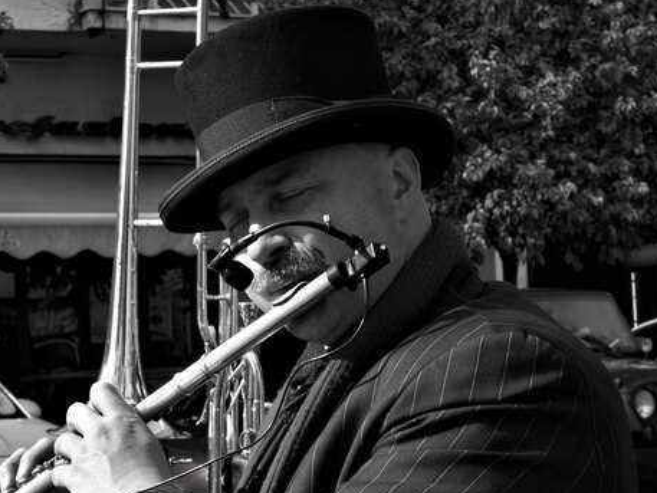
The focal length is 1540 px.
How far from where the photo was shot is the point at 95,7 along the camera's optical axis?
53.6 feet

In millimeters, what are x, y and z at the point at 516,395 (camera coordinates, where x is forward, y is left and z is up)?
(1894, -232, -184)

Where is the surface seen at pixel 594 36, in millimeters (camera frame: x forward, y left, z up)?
(14971, -2581, 2037)

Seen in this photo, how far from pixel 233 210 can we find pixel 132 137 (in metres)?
3.24

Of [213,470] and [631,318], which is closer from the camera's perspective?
[213,470]

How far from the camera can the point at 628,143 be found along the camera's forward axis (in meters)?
14.9

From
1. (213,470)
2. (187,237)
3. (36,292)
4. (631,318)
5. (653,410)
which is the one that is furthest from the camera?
(631,318)

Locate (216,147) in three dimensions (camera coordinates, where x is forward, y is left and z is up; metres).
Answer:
(2.30, 0.17, 0.15)

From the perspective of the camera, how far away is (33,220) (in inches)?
595

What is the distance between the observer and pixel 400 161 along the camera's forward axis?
2296 millimetres

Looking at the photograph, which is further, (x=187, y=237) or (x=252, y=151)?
(x=187, y=237)

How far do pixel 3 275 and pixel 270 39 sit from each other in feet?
50.1

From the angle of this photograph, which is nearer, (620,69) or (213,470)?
(213,470)

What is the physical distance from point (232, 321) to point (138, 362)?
87 centimetres

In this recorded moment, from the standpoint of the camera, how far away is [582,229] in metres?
15.1

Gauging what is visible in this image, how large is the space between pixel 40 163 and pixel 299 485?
15005mm

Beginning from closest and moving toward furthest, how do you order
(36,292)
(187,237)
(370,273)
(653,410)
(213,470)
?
1. (370,273)
2. (213,470)
3. (653,410)
4. (187,237)
5. (36,292)

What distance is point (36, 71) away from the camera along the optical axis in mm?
17288

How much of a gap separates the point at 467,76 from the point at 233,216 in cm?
1298

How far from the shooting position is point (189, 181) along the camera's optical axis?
2297mm

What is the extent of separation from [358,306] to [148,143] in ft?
49.4

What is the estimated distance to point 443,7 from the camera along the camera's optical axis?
1524 cm

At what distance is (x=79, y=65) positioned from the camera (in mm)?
17528
